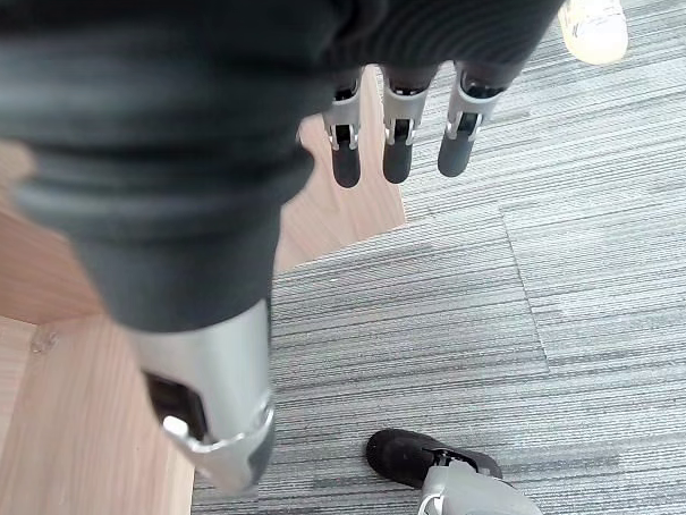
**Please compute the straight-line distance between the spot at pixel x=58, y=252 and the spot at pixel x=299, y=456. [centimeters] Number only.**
41.2

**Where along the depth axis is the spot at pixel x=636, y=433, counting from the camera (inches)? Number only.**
18.6

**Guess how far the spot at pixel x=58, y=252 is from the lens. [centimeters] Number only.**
35.8

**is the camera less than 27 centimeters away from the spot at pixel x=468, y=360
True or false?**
False.

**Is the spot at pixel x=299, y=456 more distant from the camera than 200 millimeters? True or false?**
True.

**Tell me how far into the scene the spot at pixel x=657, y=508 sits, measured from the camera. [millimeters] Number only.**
437

